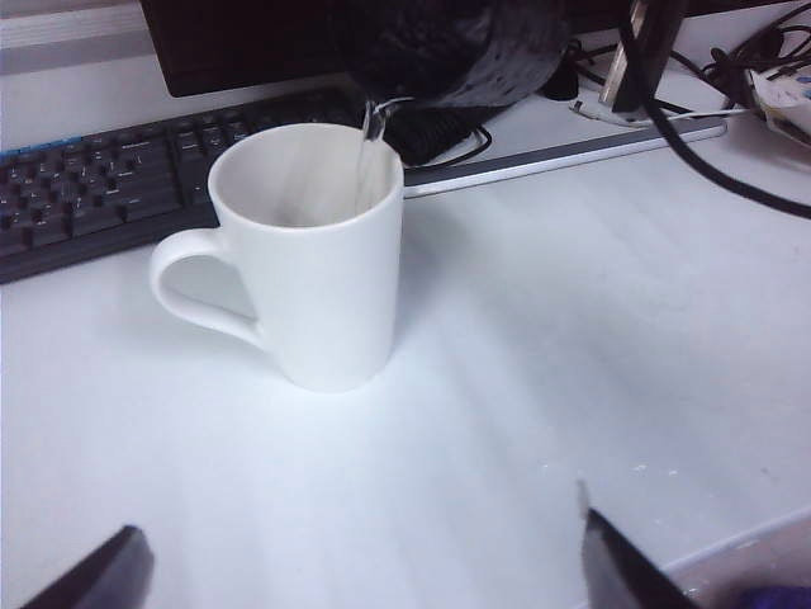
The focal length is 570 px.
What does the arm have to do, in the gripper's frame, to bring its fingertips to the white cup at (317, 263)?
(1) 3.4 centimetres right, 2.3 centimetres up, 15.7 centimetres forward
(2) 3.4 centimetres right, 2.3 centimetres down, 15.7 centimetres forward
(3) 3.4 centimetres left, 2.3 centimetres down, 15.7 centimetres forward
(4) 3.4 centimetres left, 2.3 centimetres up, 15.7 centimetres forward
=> (3)
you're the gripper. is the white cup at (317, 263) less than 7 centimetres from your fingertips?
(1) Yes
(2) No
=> (2)
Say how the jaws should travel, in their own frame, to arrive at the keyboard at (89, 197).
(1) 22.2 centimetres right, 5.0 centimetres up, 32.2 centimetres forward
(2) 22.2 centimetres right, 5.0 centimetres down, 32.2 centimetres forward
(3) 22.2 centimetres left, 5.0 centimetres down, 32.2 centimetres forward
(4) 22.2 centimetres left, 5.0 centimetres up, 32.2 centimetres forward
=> (3)
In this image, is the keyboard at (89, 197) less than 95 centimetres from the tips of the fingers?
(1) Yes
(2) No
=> (1)
